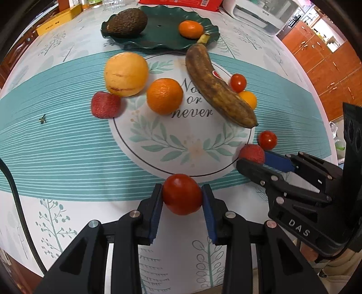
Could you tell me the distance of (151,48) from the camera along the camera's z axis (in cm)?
15.2

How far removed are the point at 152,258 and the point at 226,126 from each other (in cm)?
18.1

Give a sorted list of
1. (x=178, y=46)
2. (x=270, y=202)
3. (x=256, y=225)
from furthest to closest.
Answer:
(x=178, y=46)
(x=270, y=202)
(x=256, y=225)

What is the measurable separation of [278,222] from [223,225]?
0.048 meters

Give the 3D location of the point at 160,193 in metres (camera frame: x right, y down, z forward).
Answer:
(-0.015, 0.031, 0.104)

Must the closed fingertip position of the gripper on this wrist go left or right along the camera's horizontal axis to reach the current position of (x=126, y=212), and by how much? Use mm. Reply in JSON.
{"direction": "left", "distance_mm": 54}

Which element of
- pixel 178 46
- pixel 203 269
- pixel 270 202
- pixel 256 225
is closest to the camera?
pixel 256 225

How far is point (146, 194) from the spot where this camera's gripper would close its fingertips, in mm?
33

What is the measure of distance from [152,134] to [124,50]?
16.3 cm

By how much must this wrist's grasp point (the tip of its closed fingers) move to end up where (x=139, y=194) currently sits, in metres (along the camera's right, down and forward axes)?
(-0.041, 0.006, 0.000)

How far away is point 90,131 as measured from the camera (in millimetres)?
134

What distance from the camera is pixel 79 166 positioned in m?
0.123

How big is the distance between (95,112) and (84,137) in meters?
0.035

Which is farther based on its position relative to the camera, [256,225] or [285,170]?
[285,170]

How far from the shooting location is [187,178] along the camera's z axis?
113 millimetres

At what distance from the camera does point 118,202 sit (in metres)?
0.124

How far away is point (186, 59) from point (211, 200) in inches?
6.87

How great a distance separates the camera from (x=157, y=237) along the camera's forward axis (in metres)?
0.124

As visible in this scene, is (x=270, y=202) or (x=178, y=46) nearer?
(x=270, y=202)

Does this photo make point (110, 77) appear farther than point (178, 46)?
No

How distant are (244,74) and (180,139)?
187 mm

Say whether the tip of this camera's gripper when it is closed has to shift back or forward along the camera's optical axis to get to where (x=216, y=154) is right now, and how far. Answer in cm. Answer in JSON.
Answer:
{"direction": "forward", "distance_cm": 2.7}

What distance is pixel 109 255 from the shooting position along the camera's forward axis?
0.339ft

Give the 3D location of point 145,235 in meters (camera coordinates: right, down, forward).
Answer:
(-0.019, 0.045, 0.065)

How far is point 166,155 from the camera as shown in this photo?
14.5cm

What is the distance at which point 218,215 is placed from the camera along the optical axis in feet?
0.254

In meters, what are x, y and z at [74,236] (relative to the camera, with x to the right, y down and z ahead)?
(-0.119, 0.094, 0.101)
